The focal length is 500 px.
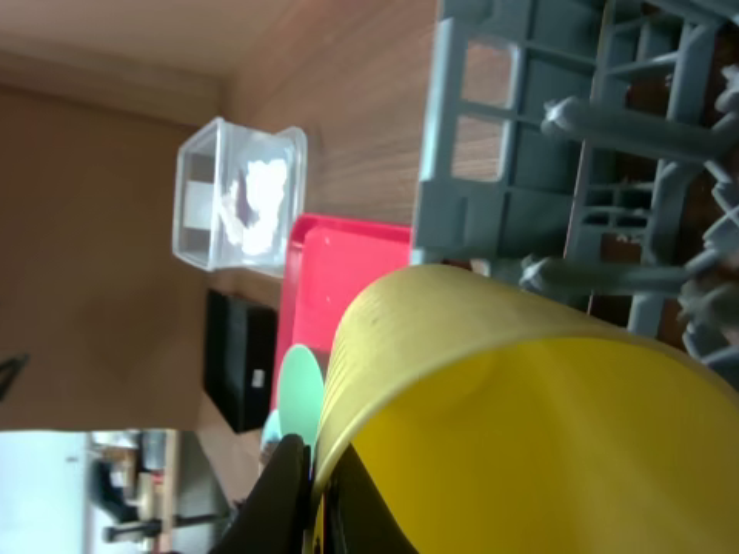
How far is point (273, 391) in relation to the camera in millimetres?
661

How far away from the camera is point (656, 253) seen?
21.9 centimetres

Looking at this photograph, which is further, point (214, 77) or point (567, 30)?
point (214, 77)

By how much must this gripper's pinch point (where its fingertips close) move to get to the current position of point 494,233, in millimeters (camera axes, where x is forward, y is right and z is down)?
(139, 66, -54)

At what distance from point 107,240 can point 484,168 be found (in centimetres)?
88.3

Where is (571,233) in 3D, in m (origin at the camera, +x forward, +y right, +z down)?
(0.249, 0.095, -0.021)

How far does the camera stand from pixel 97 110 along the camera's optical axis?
0.95 m

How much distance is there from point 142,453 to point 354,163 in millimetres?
1917

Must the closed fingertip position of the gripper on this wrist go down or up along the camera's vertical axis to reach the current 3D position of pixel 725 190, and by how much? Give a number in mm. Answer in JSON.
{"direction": "up", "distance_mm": 65}

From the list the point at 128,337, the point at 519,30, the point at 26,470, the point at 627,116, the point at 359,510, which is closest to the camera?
the point at 359,510

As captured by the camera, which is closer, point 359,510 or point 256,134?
point 359,510

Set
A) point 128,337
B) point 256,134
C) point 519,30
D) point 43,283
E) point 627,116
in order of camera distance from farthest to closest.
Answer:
point 128,337, point 43,283, point 256,134, point 519,30, point 627,116

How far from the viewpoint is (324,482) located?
7.2 centimetres

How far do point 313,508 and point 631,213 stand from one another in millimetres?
207

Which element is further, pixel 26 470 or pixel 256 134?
pixel 26 470

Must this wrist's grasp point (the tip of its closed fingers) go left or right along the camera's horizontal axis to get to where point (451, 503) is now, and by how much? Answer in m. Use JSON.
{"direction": "right", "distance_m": 0.032}

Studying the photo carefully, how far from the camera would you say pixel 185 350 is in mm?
1065

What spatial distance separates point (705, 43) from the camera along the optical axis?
205 mm

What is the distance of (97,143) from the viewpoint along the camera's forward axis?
0.95m

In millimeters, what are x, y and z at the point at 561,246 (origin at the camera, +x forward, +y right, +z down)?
(250, 91, -14)

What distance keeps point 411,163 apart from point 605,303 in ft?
0.67

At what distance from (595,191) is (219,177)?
427 millimetres

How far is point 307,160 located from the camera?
594 mm

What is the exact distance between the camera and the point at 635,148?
0.19 metres

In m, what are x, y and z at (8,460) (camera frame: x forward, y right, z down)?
(2.036, -1.596, 0.817)

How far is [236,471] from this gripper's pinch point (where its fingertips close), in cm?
80.2

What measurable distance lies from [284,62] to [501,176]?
546 mm
